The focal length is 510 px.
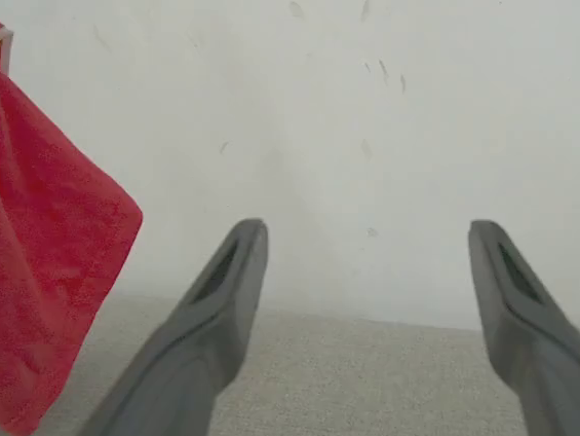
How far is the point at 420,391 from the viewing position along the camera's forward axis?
0.351 metres

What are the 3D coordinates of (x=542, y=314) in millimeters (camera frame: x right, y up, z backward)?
(40, -15, -77)

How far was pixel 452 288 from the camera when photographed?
51.4 centimetres

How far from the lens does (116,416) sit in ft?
0.244

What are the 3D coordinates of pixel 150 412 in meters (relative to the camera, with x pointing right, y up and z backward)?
(-0.019, -0.026, -0.075)

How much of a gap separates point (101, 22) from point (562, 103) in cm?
44.0

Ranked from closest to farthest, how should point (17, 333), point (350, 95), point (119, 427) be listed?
point (119, 427) < point (17, 333) < point (350, 95)

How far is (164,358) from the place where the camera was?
8.3 centimetres

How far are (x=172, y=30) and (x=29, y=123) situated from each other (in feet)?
0.867

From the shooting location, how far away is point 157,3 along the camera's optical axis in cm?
48.5

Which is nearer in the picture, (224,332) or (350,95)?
(224,332)

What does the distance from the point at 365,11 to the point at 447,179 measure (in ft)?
0.562

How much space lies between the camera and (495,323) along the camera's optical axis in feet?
0.271

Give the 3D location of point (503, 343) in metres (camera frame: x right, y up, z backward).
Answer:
(0.035, -0.021, -0.081)

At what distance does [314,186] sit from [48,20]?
1.020 ft

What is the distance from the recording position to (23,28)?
54.1 cm

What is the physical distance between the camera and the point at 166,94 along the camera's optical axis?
52.1 cm

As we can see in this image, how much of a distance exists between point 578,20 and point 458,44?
0.330 feet

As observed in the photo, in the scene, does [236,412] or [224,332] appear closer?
[224,332]

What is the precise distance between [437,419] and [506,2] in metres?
0.325

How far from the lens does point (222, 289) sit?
0.094m

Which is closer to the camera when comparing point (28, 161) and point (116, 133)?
point (28, 161)

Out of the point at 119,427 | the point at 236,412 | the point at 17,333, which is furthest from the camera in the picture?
the point at 236,412
